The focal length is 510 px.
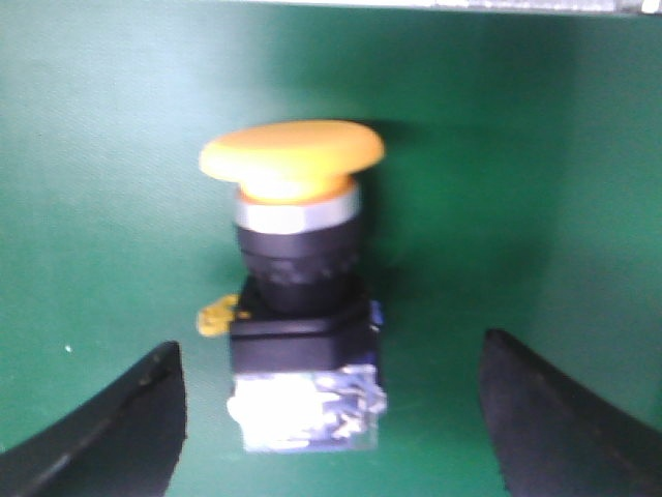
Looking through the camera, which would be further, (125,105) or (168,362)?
(125,105)

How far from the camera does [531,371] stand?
0.093 meters

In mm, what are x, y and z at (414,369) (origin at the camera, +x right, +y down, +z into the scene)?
(26, 40, 153)

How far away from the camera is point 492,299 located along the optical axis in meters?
0.146

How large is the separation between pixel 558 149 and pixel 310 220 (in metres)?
0.068

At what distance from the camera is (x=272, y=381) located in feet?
0.403

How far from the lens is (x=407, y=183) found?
0.445 ft

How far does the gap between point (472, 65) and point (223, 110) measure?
0.206 ft

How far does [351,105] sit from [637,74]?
0.231ft

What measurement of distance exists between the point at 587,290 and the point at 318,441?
0.279ft

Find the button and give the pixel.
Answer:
[301, 281]

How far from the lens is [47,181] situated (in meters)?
0.138

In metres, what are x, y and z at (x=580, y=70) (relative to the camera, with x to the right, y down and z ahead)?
(0.062, -0.041, 0.126)

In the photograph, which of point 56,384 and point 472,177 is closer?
point 472,177

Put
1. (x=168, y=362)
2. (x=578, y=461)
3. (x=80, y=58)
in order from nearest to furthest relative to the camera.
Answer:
(x=578, y=461) → (x=168, y=362) → (x=80, y=58)

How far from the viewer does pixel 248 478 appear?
167 mm

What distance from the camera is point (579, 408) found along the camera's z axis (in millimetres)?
81

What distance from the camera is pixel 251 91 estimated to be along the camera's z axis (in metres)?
0.129
